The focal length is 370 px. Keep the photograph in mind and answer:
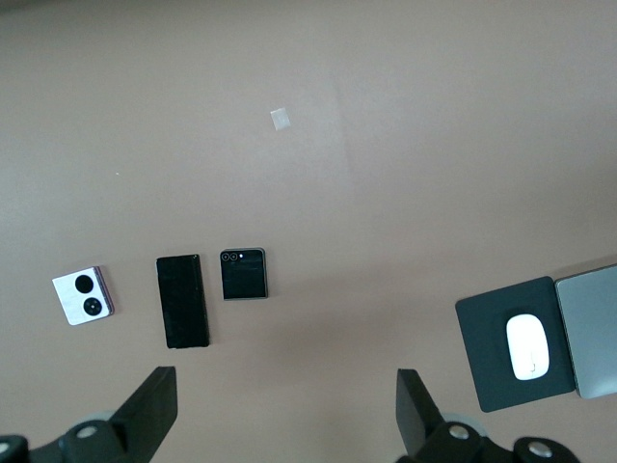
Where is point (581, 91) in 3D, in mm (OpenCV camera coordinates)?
(413, -221, 565)

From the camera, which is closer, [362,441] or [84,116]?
[84,116]

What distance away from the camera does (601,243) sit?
59.4 centimetres

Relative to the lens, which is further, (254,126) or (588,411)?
(588,411)

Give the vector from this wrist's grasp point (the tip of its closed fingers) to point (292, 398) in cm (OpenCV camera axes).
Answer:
(-2.3, 22.1, 48.2)

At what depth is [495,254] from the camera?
1.977 feet

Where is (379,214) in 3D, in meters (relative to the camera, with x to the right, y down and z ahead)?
(0.109, -0.034, 0.601)

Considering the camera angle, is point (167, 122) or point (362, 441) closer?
point (167, 122)

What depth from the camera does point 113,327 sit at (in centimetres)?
64.1

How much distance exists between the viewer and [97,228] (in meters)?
0.620

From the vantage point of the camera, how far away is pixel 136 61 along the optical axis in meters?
0.581

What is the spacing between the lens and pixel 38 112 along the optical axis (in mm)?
597

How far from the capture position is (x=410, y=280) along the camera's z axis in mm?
613

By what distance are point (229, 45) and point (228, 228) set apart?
0.931ft

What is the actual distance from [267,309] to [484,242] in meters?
0.371

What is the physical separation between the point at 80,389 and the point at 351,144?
63.4cm

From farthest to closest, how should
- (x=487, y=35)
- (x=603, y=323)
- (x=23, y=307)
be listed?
1. (x=23, y=307)
2. (x=603, y=323)
3. (x=487, y=35)

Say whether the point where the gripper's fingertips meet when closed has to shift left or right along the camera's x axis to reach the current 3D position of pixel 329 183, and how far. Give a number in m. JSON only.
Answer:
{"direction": "right", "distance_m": 0.039}

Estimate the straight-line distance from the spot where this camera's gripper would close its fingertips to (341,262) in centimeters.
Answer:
45.3

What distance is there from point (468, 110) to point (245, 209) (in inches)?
15.06

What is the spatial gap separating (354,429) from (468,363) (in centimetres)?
22.8

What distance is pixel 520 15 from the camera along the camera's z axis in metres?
0.555

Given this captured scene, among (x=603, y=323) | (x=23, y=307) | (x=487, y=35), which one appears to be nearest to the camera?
(x=487, y=35)

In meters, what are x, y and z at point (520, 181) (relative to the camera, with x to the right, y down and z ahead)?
(0.330, -0.085, 0.586)

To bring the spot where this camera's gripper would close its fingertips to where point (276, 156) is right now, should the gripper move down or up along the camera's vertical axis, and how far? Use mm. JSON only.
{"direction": "up", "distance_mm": 188}

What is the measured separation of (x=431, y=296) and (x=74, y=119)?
2.123 feet

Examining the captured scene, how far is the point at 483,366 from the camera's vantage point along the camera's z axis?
0.625 meters
